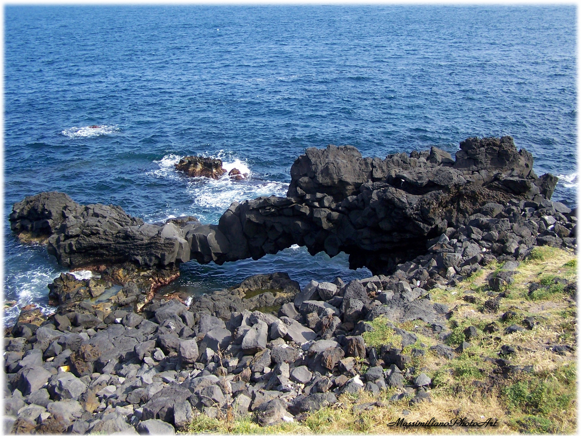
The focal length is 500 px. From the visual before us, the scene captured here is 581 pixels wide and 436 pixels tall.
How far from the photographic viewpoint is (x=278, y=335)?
72.3ft

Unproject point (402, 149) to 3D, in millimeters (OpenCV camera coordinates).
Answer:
(12997, -7892, 57844)

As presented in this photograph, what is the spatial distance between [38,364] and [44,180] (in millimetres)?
34674

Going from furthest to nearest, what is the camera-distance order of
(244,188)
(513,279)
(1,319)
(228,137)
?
(228,137)
(244,188)
(1,319)
(513,279)

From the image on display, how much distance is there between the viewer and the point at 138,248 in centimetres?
3784

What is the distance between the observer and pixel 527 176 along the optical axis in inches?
1377

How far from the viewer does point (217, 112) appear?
74.9 m

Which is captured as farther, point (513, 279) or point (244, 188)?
point (244, 188)

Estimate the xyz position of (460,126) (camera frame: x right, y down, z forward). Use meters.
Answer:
(22.13, -11.81, 64.69)

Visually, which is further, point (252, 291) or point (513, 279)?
point (252, 291)

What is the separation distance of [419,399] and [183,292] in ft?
77.5

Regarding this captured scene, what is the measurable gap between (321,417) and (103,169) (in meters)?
48.8

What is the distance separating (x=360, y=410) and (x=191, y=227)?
87.8 feet

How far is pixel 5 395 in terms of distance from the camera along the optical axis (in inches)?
856

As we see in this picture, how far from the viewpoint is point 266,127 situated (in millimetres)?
68312

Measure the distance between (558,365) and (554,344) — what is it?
1.47 meters

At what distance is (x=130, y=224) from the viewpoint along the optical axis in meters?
40.2

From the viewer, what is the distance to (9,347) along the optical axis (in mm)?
27156

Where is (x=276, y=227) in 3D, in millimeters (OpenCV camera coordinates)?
(-1029, 701, 36844)

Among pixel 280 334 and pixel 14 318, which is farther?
pixel 14 318

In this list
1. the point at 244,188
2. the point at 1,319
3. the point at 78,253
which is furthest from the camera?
the point at 244,188

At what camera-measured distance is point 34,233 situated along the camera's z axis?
142ft

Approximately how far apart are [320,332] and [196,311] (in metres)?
10.6
